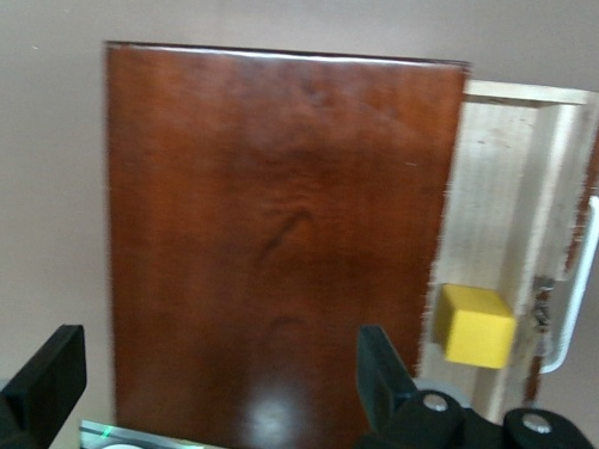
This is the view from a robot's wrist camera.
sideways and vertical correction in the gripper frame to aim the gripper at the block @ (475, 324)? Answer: right: 8 in, down: 3 in
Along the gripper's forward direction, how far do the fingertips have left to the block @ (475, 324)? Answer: 8 in
